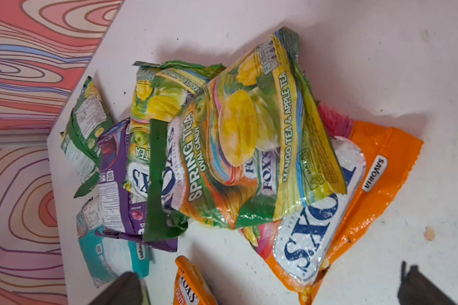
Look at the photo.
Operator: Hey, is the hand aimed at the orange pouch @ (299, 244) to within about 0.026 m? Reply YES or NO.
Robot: NO.
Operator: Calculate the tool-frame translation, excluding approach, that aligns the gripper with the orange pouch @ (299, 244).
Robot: 0.020 m to the right; 0.060 m down.
